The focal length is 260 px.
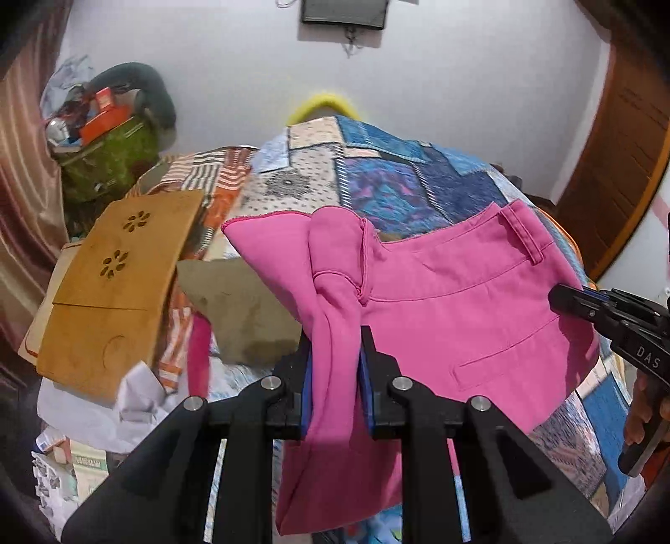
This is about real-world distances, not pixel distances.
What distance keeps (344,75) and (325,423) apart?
1.428m

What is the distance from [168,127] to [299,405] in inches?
62.44

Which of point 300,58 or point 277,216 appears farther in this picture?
point 300,58

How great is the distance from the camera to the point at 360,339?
0.334ft

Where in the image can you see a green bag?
[109,163]

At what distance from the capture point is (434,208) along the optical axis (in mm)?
509

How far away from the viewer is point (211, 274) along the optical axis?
31.0cm

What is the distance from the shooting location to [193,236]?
526 mm

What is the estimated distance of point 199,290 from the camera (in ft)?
0.933

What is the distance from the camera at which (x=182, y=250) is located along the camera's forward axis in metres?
0.442

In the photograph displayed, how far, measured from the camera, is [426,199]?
534 millimetres

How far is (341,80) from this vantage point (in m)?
1.064

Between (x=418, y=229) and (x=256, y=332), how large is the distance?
297 mm

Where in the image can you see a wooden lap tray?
[112,288]

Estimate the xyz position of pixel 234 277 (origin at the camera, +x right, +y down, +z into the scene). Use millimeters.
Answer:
(-138, 9, 332)

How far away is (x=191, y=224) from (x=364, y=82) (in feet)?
3.829

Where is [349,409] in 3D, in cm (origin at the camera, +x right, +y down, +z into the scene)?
(0.5, 5.1, 8.5)

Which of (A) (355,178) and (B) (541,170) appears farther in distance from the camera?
(B) (541,170)

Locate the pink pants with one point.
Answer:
[452, 301]

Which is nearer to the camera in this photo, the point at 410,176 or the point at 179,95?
the point at 410,176
